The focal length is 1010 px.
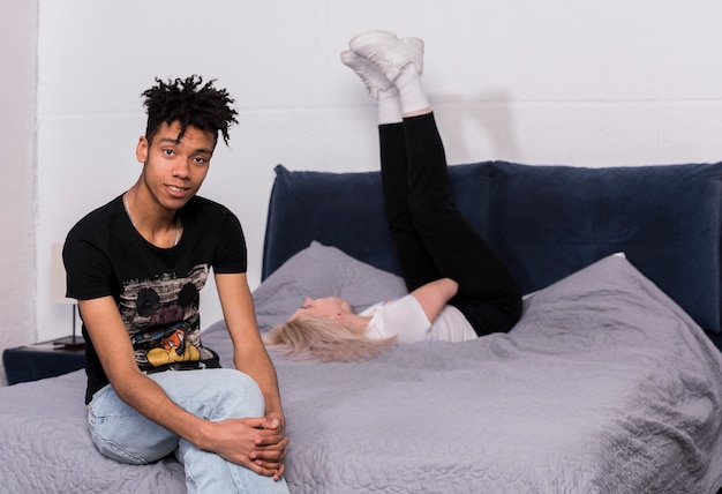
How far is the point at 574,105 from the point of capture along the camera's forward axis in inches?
140

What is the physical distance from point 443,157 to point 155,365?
4.88 feet

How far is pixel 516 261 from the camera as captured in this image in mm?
3350

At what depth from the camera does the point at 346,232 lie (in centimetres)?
353

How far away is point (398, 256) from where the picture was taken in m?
3.39

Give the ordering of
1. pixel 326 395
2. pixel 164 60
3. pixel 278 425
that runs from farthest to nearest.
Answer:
pixel 164 60
pixel 326 395
pixel 278 425

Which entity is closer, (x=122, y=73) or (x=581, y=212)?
(x=581, y=212)

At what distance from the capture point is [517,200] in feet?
11.0

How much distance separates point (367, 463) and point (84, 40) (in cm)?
287

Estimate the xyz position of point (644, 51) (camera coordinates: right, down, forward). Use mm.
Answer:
(967, -668, 3455)

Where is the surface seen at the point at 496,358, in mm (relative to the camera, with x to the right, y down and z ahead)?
(370, 304, 2766)

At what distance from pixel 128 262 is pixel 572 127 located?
202 centimetres

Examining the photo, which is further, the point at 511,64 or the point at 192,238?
the point at 511,64

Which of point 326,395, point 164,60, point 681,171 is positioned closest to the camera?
point 326,395

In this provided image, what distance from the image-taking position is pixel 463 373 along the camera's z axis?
2.54 meters

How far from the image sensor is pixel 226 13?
3.98 meters

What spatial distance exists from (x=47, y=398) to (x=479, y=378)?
1021 mm

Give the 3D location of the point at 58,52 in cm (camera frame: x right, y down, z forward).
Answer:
(-126, -81, 421)

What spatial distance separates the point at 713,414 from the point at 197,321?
56.5 inches

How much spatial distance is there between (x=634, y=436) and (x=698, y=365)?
2.44 ft

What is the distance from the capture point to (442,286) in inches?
125

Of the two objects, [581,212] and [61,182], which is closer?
[581,212]

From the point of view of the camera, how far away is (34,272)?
14.0 feet
